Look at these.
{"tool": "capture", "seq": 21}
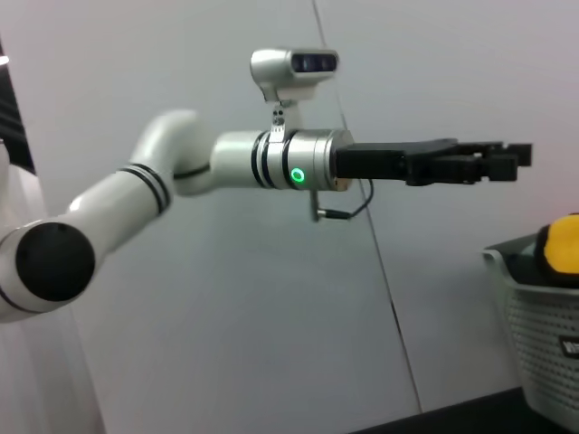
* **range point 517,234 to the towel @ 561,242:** 14.2 cm.
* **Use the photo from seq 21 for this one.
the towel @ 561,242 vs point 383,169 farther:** The towel @ 561,242.
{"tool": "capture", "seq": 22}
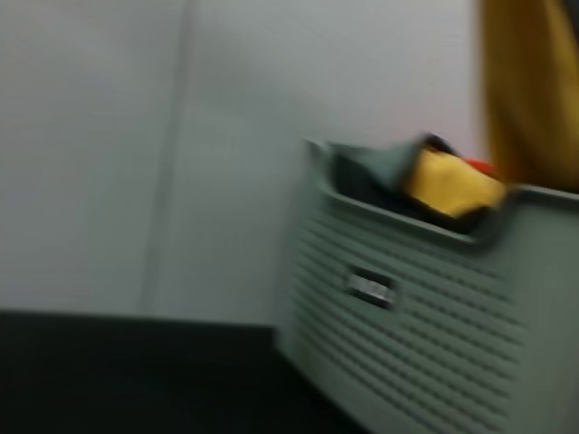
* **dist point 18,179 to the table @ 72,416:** 22.3 cm.
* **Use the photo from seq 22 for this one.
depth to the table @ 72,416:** 48.4 cm.
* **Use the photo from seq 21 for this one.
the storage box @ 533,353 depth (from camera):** 60.1 cm.
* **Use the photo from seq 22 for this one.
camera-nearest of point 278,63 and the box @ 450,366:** The box @ 450,366.
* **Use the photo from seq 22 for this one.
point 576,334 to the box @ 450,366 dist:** 8.5 cm.
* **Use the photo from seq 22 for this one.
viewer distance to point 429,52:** 73.6 cm.
